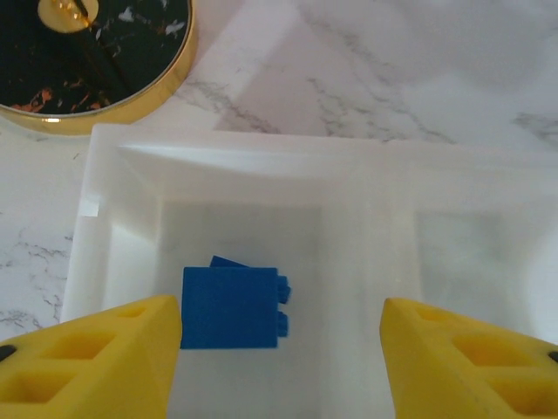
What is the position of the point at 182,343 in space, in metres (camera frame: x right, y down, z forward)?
(-0.037, 0.053, 0.132)

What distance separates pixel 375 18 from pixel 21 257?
0.289 metres

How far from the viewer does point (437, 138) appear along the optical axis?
0.238 meters

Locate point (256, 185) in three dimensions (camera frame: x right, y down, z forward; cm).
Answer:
(-1.1, -1.2, 17.6)

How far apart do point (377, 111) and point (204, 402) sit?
0.696ft

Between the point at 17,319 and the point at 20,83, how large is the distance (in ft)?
0.445

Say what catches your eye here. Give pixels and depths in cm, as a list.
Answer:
- blue brick (231,307): 13.7 cm

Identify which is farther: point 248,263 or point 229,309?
point 248,263

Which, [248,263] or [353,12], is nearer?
[248,263]

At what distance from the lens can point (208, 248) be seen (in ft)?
0.665

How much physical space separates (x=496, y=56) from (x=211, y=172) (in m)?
0.244

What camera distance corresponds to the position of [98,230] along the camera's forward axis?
12.6 centimetres

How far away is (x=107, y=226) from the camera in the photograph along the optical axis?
12.8cm

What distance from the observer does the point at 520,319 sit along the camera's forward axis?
0.689 feet

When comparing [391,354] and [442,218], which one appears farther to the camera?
[442,218]

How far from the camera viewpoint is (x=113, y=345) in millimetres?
66

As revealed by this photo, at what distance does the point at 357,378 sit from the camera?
162 mm

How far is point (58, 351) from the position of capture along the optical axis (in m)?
0.067
